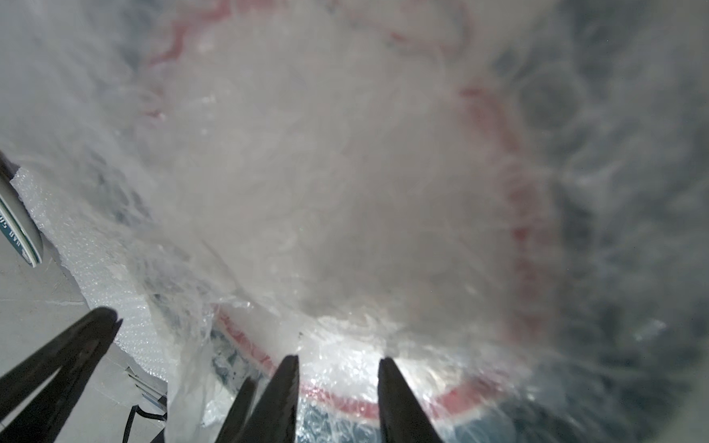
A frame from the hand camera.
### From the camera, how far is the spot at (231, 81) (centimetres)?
About 8.9 centimetres from the camera.

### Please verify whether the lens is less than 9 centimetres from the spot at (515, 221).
Yep.

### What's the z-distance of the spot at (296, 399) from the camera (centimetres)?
Maybe 9.0 centimetres.

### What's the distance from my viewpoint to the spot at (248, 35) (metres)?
I'd say 0.079 metres.

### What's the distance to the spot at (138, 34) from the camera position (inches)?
3.9 inches or so.

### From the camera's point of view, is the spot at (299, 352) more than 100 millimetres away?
Yep.

